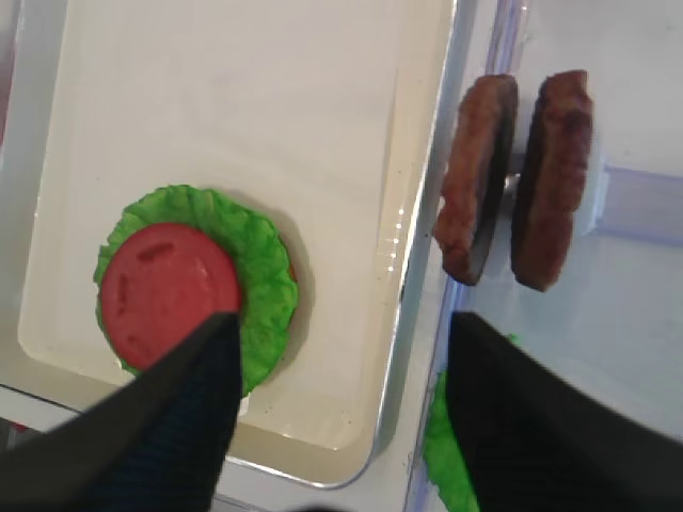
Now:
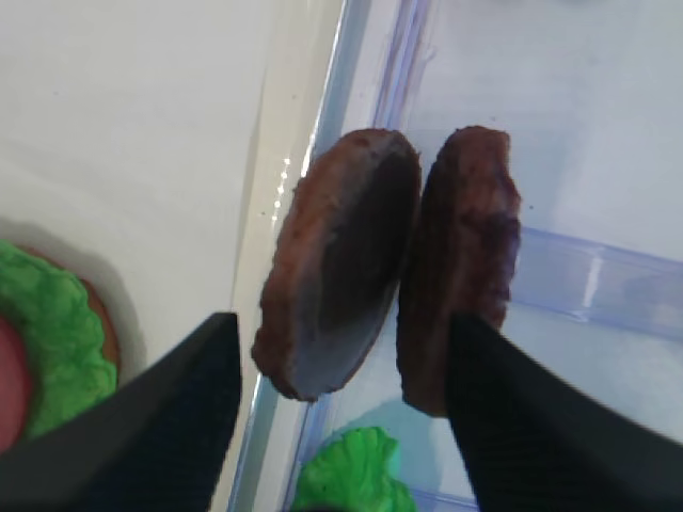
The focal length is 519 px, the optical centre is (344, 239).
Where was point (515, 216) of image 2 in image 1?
[588, 112]
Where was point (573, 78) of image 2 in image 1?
[650, 42]
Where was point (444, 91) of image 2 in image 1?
[540, 64]
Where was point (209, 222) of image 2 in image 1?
[359, 181]
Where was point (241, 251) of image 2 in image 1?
[383, 201]
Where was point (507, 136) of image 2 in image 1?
[584, 72]
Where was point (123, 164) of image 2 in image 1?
[298, 143]
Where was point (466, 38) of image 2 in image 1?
[556, 22]
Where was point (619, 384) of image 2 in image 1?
out of view
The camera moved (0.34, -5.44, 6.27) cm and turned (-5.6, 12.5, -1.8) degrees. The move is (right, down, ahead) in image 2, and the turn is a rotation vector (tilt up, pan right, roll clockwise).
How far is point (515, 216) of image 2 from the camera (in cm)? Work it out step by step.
Match in image 1: (588, 112)
Lens distortion: small
Without the rotation = (588, 112) rotated by (5.6, -12.5, 1.8) degrees = (470, 74)
Parallax in y = 74 - 216 = -142 px
Pixels from centre = 74 - 239 = -165 px
Depth = (focal length * move down - pixels from centre * move ahead) / parallax = (519 * (-5.44) - (-165) * 6.27) / (-142) = (-2823.36 - (-1034.55)) / (-142) = -1788.81 / (-142) = 12.6 cm
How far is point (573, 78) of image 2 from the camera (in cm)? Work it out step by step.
Match in image 1: (650, 42)
Lens distortion: small
Without the rotation = (650, 42) rotated by (5.6, -12.5, 1.8) degrees = (528, 12)
Parallax in y = 12 - 78 = -66 px
Pixels from centre = 12 - 239 = -227 px
Depth = (focal length * move down - pixels from centre * move ahead) / parallax = (519 * (-5.44) - (-227) * 6.27) / (-66) = (-2823.36 - (-1423.29)) / (-66) = -1400.07 / (-66) = 21.2 cm
